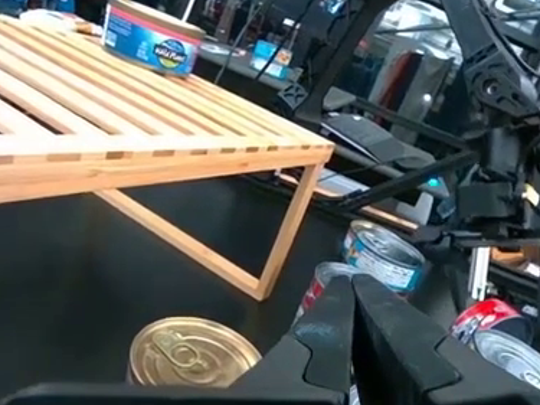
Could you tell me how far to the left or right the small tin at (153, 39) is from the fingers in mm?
left 112 mm
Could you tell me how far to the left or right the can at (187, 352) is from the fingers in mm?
left 77 mm
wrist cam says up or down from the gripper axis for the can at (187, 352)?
down
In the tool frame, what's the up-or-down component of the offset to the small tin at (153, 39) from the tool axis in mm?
up 62 mm
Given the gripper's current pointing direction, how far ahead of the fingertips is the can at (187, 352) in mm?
142 mm
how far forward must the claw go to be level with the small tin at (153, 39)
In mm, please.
254 mm
